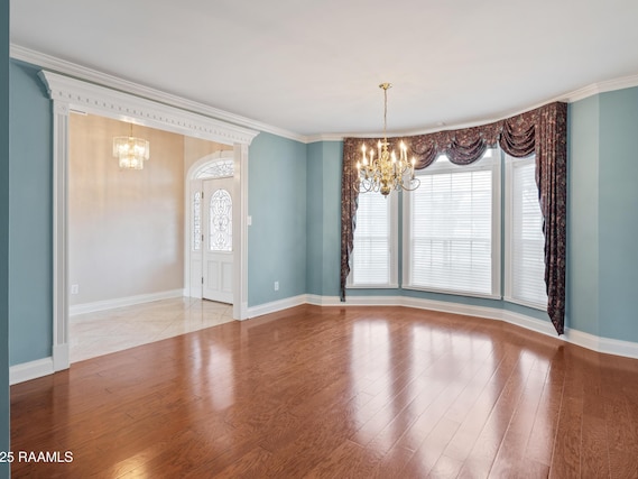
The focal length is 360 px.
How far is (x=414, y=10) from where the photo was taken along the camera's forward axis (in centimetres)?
244

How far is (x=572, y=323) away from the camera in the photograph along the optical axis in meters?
3.95

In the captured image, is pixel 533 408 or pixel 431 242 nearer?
pixel 533 408

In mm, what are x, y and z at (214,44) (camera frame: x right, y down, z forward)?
(-853, -1604, 2970)

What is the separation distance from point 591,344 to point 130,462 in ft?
14.2

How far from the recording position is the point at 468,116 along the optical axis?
15.5ft

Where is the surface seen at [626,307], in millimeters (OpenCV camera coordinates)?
(3130, 696, 3518)

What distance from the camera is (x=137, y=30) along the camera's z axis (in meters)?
2.79

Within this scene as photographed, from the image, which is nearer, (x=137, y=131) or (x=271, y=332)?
(x=271, y=332)

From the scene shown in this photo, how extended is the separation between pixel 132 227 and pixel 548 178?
6.23 meters

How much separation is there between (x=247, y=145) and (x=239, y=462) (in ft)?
13.3

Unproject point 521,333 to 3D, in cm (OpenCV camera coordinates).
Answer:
(253, 117, 435)

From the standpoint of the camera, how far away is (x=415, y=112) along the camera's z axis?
462cm

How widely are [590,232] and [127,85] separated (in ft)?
16.8

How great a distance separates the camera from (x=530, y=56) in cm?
306

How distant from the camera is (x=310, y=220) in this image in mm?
6049

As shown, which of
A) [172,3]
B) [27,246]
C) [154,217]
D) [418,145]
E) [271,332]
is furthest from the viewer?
[154,217]

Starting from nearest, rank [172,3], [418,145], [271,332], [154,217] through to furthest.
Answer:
[172,3] → [271,332] → [418,145] → [154,217]

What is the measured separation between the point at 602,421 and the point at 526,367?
3.00 feet

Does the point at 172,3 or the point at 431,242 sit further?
the point at 431,242

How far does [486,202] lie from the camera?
5.07 meters

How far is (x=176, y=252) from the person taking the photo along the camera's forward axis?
6843mm

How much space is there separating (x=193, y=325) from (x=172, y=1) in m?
3.76
